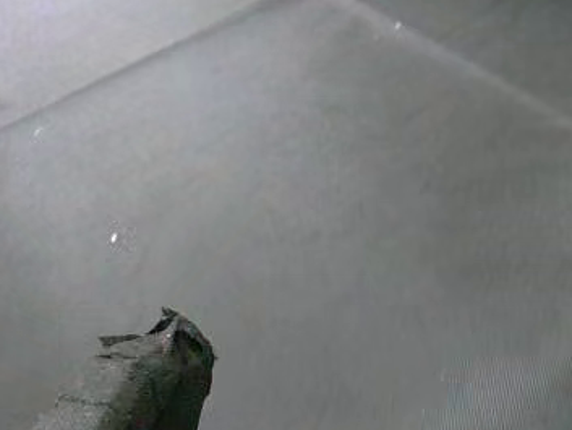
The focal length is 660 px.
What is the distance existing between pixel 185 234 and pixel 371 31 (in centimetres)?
10.0

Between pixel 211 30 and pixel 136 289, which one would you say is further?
pixel 211 30

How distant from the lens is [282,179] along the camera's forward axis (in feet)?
0.618

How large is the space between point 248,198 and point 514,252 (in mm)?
77

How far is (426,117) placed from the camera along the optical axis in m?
0.188

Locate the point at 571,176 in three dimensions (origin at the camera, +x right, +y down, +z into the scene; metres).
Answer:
(0.069, -0.010, 0.153)

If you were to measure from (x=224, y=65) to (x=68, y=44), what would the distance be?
0.285 feet

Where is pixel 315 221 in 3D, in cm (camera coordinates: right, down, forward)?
(0.8, 0.2, 17.1)

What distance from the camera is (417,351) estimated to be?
132 millimetres

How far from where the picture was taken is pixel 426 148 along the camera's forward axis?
0.583 ft

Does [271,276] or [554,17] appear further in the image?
[554,17]

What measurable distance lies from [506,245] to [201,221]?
0.084 meters

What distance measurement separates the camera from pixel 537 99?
0.178 m

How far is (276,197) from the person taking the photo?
0.183 m

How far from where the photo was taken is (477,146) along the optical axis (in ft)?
0.563

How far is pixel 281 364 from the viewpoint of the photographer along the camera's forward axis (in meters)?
0.142

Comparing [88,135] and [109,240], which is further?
[88,135]

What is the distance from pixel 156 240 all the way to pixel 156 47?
0.368 feet

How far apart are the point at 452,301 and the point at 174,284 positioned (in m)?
0.072

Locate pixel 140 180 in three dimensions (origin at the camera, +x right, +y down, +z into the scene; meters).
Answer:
(-0.044, -0.010, 0.209)

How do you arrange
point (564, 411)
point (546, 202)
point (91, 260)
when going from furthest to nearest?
point (91, 260), point (546, 202), point (564, 411)

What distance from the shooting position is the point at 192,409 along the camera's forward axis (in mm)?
95

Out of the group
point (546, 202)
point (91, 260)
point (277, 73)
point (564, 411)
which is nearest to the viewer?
point (564, 411)
